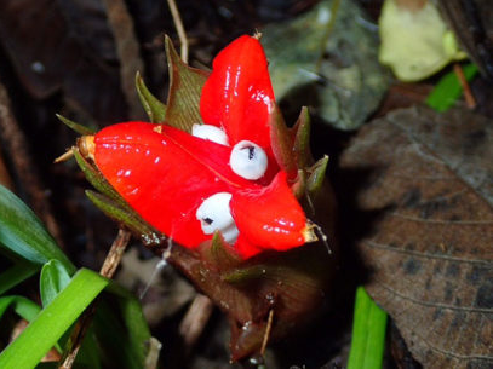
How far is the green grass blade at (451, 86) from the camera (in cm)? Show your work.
Edge pixels: (471, 62), (434, 109)
Physical size: about 2.0 cm
Size in the image = sqrt((471 - 434)^2 + (109 - 62)^2) = 60 px
Focal length: about 830 px
Distance = focal length * physical size / size in the image = 830 * 2.0 / 60 = 27.7 cm
